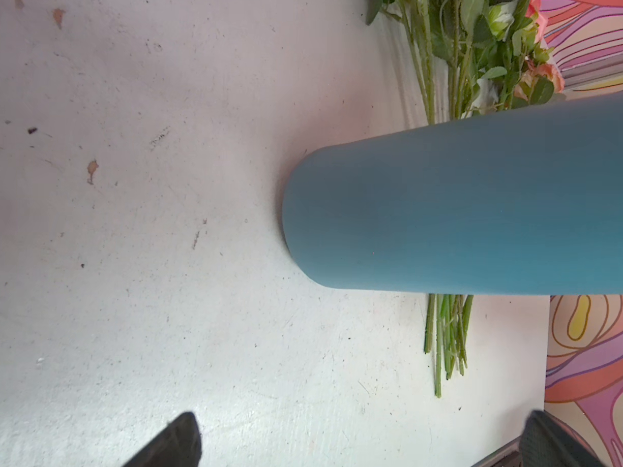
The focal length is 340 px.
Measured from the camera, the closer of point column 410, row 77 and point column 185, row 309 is point column 185, row 309.
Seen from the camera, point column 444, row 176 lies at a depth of 0.146 m.
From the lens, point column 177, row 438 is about 0.089 m away.
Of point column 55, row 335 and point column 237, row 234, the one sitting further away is point column 237, row 234.
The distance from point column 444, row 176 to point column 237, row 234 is 0.131 m.
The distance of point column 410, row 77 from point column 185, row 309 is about 0.289 m.
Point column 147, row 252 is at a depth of 0.192 m.
